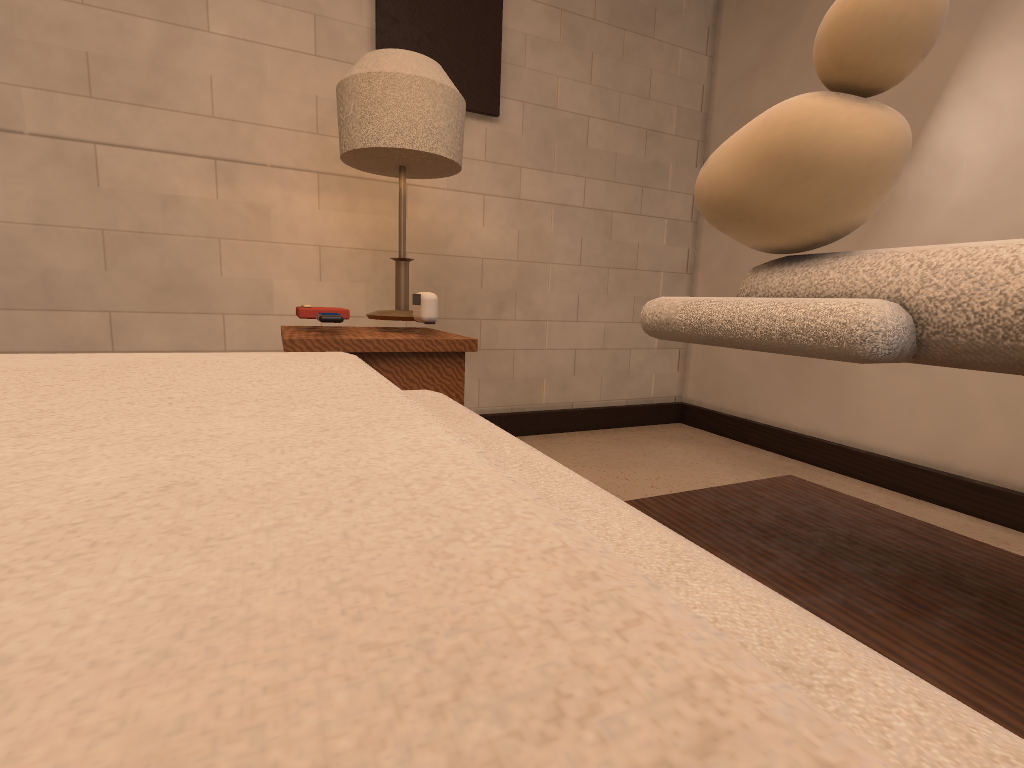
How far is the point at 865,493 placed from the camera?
2.14 meters

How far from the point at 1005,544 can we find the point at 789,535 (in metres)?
1.22

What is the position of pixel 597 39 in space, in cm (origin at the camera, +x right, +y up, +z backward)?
(46.0, 185.4, -274.0)

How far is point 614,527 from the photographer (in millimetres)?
372

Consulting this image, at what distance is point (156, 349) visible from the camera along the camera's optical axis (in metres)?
2.13

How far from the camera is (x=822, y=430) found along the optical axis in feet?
8.29

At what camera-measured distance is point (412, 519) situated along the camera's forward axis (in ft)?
0.69

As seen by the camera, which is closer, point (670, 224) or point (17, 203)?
point (17, 203)

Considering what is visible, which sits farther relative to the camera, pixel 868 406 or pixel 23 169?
pixel 868 406

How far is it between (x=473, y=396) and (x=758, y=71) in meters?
2.37

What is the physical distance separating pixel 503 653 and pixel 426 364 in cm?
147.8

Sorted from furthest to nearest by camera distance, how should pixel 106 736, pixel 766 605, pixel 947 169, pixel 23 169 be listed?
pixel 947 169 > pixel 23 169 > pixel 766 605 > pixel 106 736

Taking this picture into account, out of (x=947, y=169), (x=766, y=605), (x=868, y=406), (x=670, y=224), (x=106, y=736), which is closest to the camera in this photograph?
(x=106, y=736)

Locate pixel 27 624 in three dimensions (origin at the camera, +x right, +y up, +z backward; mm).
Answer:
(-129, -64, -136)

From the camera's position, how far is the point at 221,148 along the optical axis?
211.5 cm

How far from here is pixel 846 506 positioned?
1.29 m

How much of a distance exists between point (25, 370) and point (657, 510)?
3.750ft

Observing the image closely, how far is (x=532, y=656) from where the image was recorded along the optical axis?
0.430 feet

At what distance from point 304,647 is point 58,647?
6.0 cm

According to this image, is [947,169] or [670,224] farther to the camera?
[670,224]

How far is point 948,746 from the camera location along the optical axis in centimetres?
19.3

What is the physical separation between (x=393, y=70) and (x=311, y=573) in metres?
1.75

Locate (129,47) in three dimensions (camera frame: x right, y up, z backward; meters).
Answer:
(-1.459, 1.284, -1.942)
